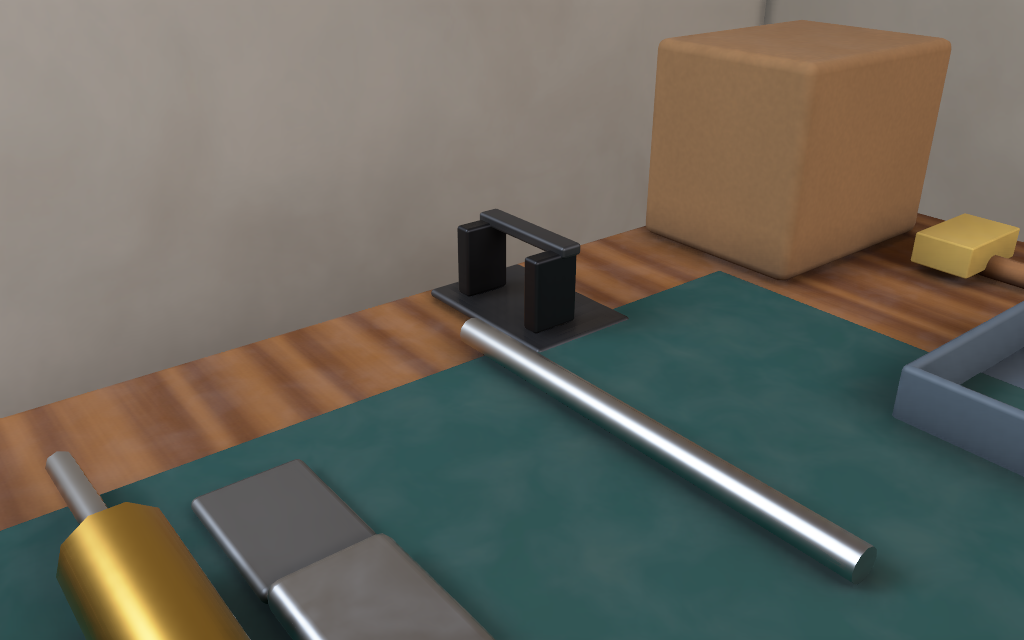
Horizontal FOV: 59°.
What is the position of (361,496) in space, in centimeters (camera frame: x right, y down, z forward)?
(-8.8, 10.3, 53.0)

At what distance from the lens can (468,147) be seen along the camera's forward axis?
6.317 ft

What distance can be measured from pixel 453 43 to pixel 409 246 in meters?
0.423

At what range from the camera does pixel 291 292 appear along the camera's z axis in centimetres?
177.8

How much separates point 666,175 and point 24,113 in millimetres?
1029

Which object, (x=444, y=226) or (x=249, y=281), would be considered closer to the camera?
(x=249, y=281)

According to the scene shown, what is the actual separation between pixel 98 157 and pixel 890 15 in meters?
1.741

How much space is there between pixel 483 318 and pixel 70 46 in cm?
100.7

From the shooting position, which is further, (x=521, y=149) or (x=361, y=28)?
(x=521, y=149)

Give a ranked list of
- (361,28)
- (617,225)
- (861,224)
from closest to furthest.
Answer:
(861,224) < (361,28) < (617,225)

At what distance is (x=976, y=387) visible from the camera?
2.123 ft

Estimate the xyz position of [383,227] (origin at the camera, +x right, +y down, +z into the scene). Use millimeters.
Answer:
(-264, -190, 1861)

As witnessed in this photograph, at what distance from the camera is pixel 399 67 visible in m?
1.755

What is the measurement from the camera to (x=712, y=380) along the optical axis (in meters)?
0.655

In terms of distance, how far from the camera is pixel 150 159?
1.521 m

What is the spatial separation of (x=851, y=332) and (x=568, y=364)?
23.6cm

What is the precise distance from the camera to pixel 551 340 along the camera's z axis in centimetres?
70.7

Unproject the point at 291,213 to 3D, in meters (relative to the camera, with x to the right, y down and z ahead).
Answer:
(-0.418, -0.202, 1.719)

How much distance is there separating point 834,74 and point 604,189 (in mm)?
1470

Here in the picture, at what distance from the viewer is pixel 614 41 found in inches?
81.93

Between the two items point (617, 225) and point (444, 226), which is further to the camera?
point (617, 225)

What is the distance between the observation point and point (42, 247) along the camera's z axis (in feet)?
4.797

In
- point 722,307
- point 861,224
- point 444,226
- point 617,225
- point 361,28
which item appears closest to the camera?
point 722,307
